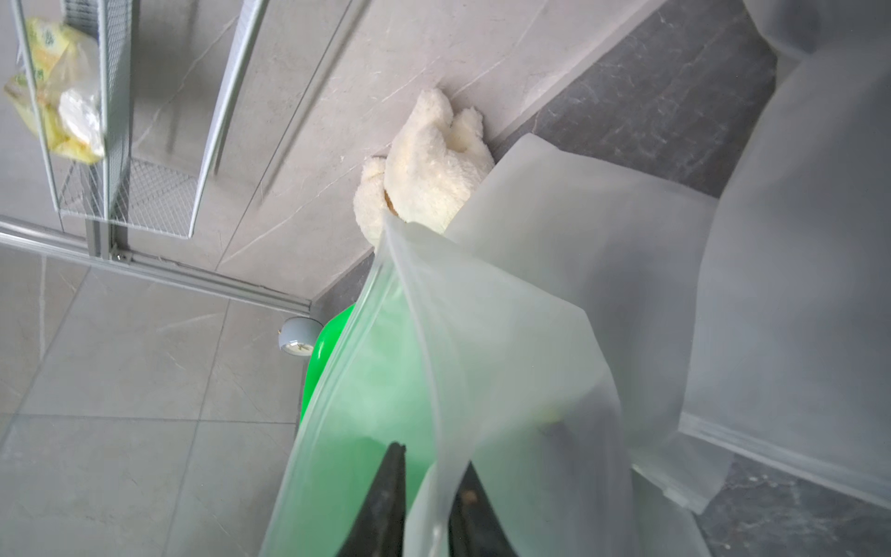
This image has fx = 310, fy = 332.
Distance and direction, both horizontal and vertical, from the gripper's aim to the plush toy? Use metres. Reply in plain English.
Answer:
In the wrist camera view, aligning the jaws with the plush toy takes a move of 0.006 m right and 0.043 m up.
How far ahead of the fingertips is the plush toy, measured along the gripper's pointing direction? Use metres. Reply in plain English.
Answer:
Along the tool axis, the plush toy sits beyond the tool tip by 0.278 m.
